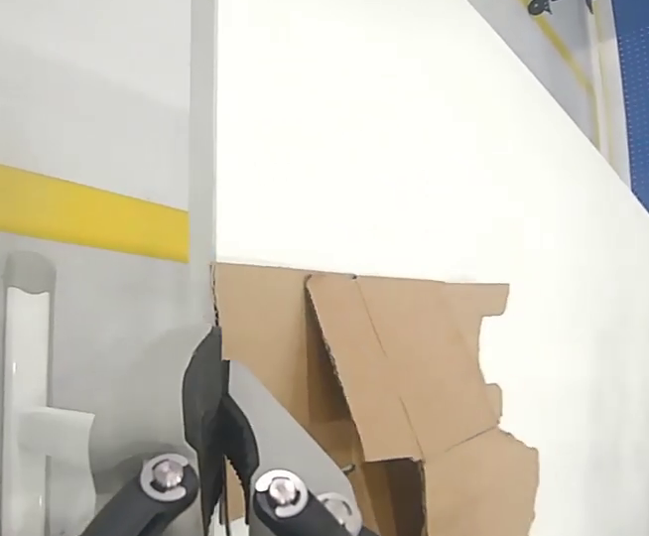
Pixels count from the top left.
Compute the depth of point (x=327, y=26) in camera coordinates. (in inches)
8.5 in.

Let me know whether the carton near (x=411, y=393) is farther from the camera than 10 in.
No.

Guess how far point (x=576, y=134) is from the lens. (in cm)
50.6 cm.

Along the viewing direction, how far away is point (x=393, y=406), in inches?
7.1 in.

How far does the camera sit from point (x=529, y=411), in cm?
35.3 cm.

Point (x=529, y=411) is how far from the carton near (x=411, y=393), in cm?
20.5 cm.

